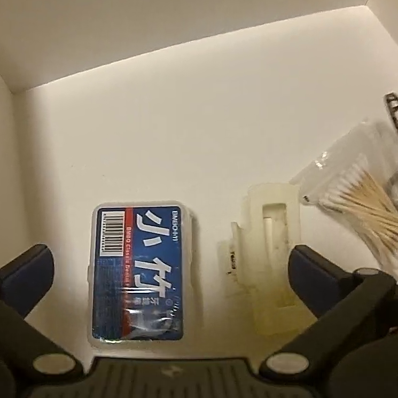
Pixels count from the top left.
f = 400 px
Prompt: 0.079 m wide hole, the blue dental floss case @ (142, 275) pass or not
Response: yes

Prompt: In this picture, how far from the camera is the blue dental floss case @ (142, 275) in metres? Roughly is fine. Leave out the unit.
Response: 0.20

